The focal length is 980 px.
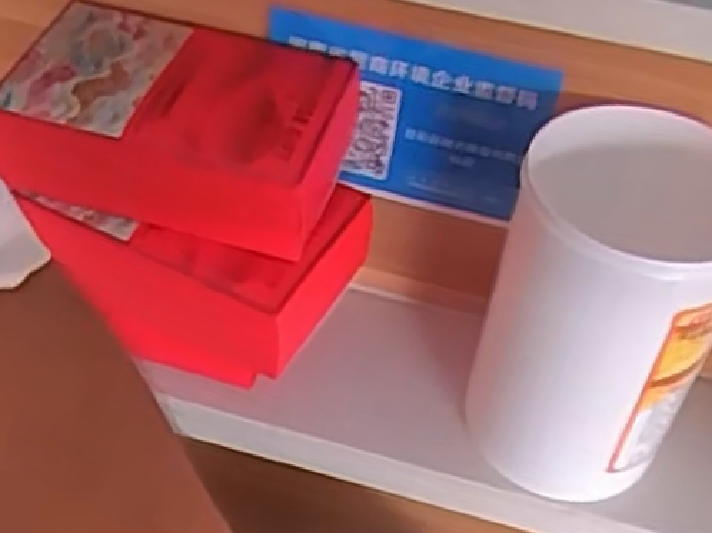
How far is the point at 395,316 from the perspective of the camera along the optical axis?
0.74m

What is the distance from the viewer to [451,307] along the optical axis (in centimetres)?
72.4

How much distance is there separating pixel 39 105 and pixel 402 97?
0.701 ft

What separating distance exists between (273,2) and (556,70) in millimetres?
168

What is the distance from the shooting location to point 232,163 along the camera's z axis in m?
0.54

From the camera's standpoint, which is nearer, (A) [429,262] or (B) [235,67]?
(B) [235,67]

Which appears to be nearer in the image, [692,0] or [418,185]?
[692,0]

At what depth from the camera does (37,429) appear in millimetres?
280

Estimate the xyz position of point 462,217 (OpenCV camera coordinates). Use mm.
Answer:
(71, -33, 661)

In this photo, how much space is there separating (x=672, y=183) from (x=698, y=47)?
0.10 m

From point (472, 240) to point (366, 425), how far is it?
0.475 feet

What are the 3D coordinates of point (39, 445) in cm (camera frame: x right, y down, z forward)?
(-9.0, 5.1, 27.6)

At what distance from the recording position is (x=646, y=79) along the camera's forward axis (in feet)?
1.83

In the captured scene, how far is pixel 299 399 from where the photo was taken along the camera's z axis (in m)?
0.67

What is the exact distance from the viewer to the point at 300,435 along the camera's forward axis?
64.0 centimetres

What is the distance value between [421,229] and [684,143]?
0.19 metres

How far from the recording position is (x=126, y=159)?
0.54 m

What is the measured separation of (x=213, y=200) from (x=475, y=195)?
0.613 feet

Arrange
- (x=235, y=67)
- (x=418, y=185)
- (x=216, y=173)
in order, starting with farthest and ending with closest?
(x=418, y=185)
(x=235, y=67)
(x=216, y=173)

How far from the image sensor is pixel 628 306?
1.629 ft

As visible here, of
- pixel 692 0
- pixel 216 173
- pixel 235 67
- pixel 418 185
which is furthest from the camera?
pixel 418 185

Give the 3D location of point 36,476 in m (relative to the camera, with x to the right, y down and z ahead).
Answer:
(-0.089, 0.058, 0.269)
